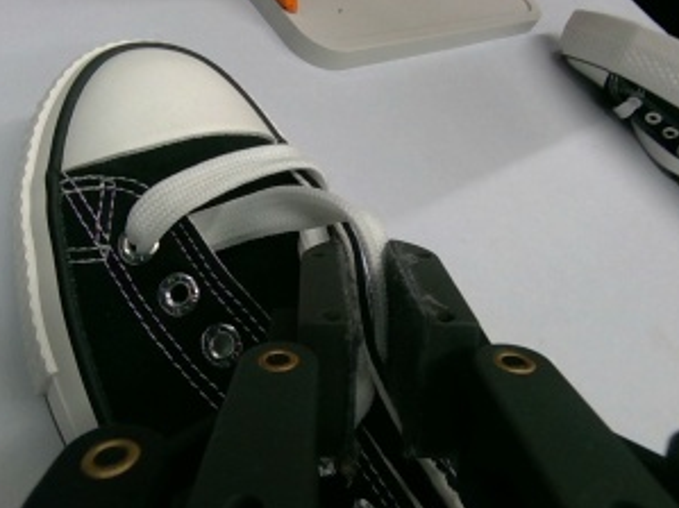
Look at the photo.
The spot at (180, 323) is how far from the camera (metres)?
about 0.095m
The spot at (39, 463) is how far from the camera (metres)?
about 0.120m
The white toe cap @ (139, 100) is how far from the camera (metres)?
about 0.123m
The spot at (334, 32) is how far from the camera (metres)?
about 0.252m
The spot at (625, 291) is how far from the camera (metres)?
about 0.255m
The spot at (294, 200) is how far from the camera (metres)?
about 0.112m
